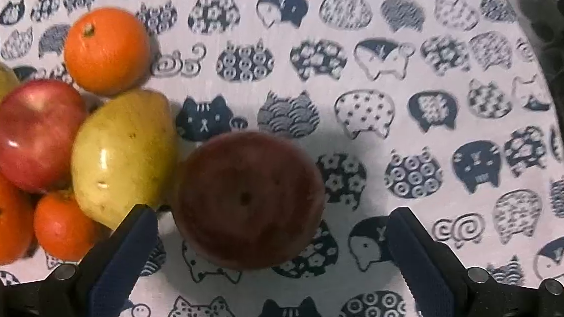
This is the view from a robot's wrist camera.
1. The dark red apple @ <249, 193>: how wide? (in inches)
2.7 inches.
2. Which is closer: the orange @ <106, 47>, the dark red apple @ <249, 193>?
The dark red apple.
3. Not the pixel distance, the real one: how far is the dark red apple @ <249, 193> from the yellow-green fruit @ <125, 145>? (in inches)
2.5 inches.
